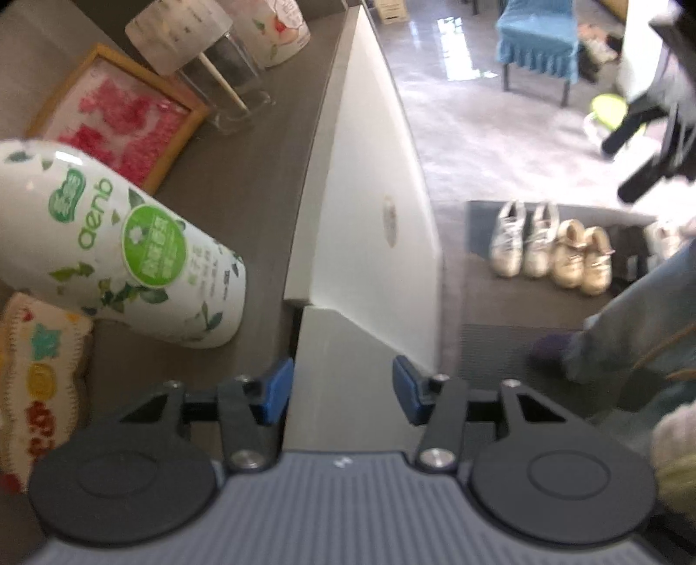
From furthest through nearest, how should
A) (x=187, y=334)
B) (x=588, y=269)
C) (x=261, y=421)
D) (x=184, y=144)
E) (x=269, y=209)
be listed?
(x=588, y=269), (x=184, y=144), (x=269, y=209), (x=187, y=334), (x=261, y=421)

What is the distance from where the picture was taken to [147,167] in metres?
0.254

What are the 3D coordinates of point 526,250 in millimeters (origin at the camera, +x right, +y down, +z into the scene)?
(625, -139, 1024)

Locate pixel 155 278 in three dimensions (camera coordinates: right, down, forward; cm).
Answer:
(-9.0, -0.6, 13.2)

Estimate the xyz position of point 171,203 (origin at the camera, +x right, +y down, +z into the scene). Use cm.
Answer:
(-16.2, -7.9, 25.5)

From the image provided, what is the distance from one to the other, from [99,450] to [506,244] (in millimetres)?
1178

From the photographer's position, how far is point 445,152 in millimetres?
1302

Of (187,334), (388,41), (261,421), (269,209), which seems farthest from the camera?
(388,41)

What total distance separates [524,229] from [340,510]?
1.218 m

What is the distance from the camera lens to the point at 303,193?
20.3 cm

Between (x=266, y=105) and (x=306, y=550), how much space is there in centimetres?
30.5

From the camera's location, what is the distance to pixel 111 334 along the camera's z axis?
0.228 meters

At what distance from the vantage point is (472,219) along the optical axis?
1166 mm

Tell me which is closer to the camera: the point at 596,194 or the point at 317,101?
the point at 317,101

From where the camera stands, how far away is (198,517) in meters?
0.042

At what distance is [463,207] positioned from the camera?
47.01 inches

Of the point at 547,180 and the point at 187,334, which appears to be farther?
the point at 547,180

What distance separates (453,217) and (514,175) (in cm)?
34.2

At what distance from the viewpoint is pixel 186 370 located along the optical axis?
7.35 inches

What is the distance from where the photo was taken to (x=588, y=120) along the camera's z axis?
3.526 feet

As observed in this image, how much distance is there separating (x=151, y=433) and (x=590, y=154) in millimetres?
1631

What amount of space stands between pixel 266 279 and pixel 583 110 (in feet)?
5.809
